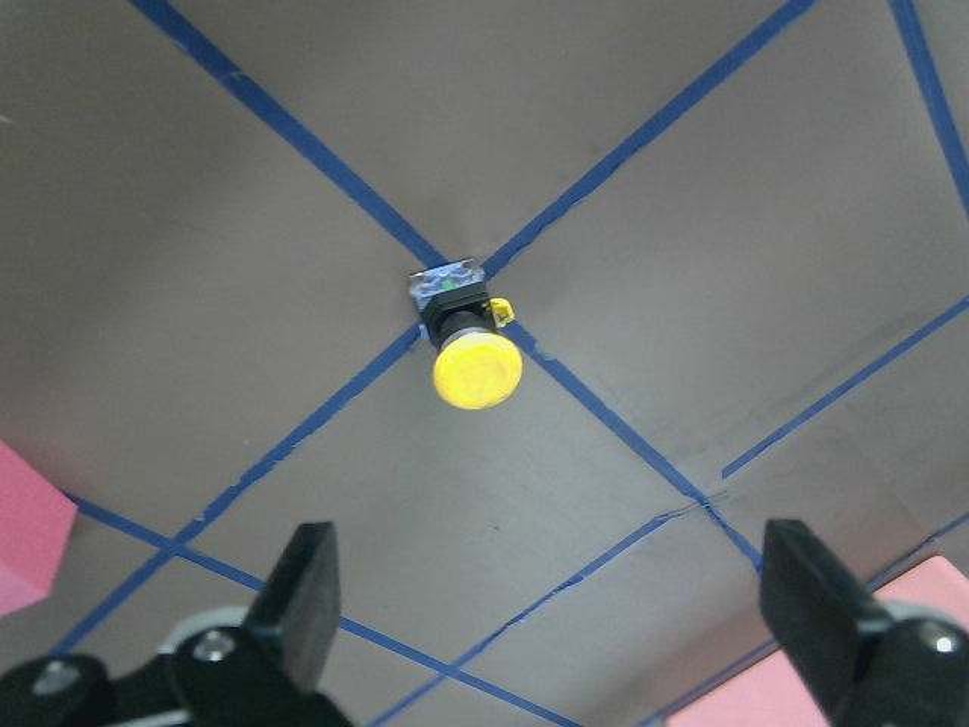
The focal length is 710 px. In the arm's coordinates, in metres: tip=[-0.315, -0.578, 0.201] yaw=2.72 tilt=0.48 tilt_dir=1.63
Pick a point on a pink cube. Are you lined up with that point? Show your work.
Pink cube: at (35, 511)
Going straight down, the gripper lands at: (424, 190)
Error right in the picture ≈ -0.210 m
Error up in the picture ≈ -0.136 m
Picture right, in the arm's axes = (cos(yaw), sin(yaw)) = (cos(2.72), sin(2.72)) = (-0.912, 0.409)
Picture up, in the arm's axes = (-sin(yaw), cos(yaw)) = (-0.409, -0.912)
Move = error right × picture right + error up × picture up = -0.210 × (-0.912, 0.409) + (-0.136) × (-0.409, -0.912) = (0.247, 0.038) m
Goal = tip + move = (-0.315, -0.578) + (0.247, 0.038) = (-0.068, -0.540) m
Distance to move = √(0.247² + 0.038²) = 0.250 m
Lined up (within 0.02 m)? 0.250 ≥ 0.02, so no
